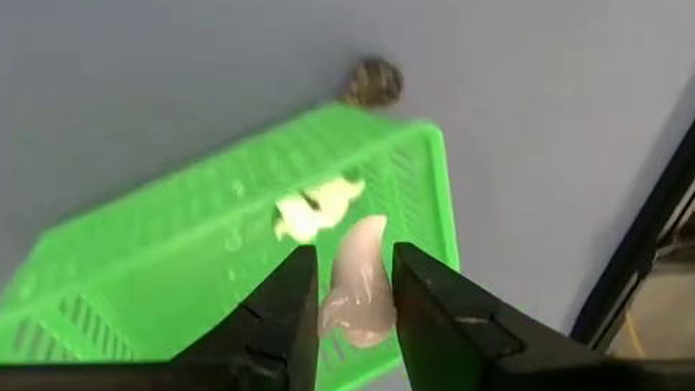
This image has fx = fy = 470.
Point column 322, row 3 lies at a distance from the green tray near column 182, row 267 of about 12.0 cm.
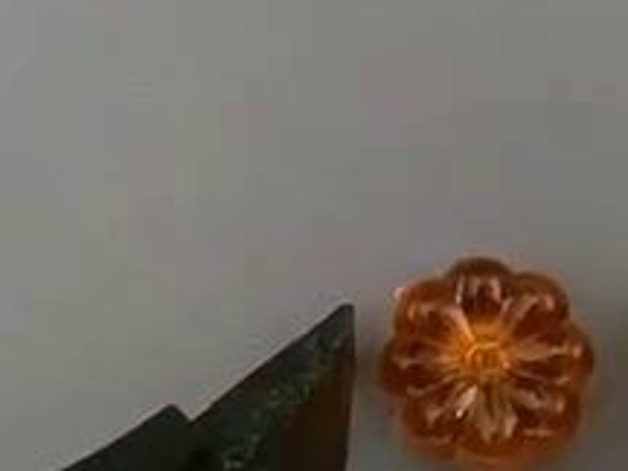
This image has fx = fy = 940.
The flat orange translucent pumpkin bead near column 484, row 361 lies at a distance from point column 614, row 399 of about 1.6 cm.
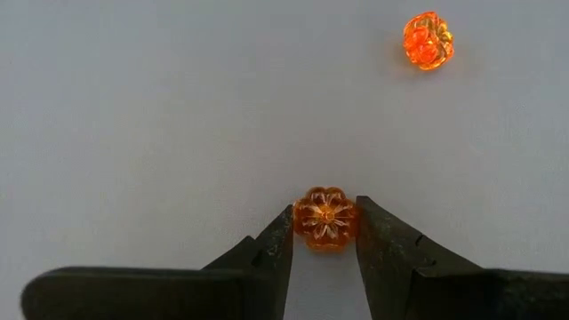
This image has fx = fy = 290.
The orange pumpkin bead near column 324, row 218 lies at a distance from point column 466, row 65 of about 9.2 cm.
